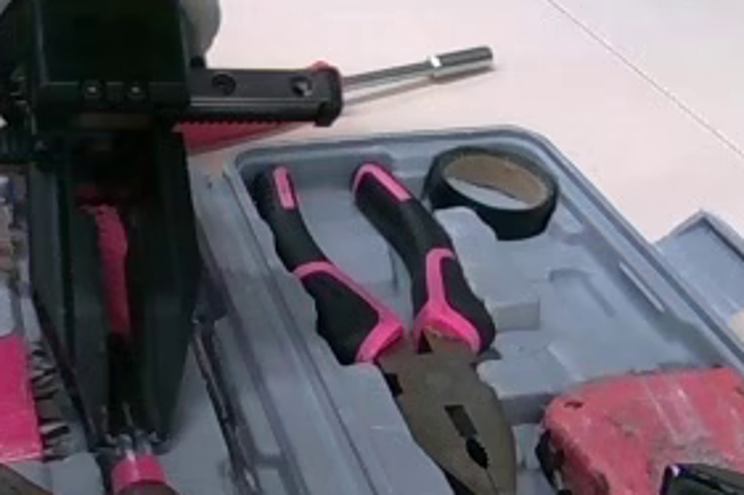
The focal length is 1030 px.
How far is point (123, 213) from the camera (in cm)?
26.1
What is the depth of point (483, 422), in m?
0.260
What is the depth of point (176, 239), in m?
0.254
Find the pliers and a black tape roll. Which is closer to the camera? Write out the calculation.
Pliers: pixel (454, 416), depth ~ 26.1 cm
Black tape roll: pixel (501, 186), depth ~ 35.1 cm
Depths: 26.1 < 35.1
Answer: pliers
